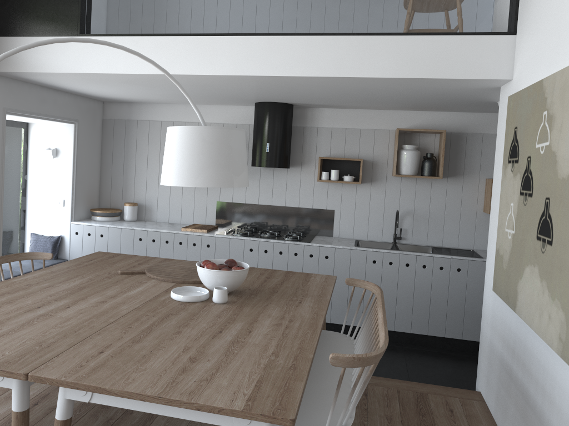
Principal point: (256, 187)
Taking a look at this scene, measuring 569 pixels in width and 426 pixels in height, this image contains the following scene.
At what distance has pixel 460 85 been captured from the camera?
3.51 m

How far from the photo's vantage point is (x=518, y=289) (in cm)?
260

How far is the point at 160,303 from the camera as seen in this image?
2607 millimetres

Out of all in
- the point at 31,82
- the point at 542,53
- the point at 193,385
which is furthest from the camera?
the point at 31,82

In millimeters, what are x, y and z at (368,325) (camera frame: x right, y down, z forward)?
(631, 775, 2742)

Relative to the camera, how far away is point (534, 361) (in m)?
2.46

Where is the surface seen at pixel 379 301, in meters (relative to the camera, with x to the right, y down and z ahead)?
(0.68, 0.64, 2.72)

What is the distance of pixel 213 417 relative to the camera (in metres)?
1.63

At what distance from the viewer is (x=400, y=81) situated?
3.49 metres

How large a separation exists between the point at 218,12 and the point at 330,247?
2442 mm

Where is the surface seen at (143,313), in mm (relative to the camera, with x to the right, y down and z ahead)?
(-557, 625, 2426)

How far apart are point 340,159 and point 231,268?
251 centimetres

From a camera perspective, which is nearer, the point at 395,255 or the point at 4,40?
the point at 4,40

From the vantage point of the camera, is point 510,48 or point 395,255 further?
point 395,255

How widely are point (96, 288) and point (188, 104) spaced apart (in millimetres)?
3251

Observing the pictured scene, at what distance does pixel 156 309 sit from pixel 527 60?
2.55 metres

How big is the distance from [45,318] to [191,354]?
31.0 inches

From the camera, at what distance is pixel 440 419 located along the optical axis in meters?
3.04

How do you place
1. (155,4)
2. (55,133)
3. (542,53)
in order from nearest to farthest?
(542,53) → (155,4) → (55,133)

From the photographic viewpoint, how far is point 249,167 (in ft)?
18.2

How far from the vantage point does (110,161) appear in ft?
19.5

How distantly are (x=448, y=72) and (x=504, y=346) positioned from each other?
1774 mm

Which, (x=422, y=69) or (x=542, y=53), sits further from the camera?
(x=422, y=69)
